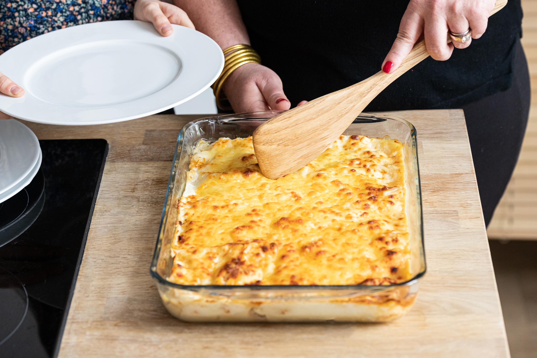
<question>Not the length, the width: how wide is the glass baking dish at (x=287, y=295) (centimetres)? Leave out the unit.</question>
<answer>21</answer>
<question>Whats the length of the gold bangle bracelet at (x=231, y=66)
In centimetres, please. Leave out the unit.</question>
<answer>8</answer>
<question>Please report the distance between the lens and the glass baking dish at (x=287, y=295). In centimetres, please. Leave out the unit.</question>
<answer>54</answer>
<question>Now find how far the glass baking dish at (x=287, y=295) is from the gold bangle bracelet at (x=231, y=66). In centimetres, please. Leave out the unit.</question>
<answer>34</answer>
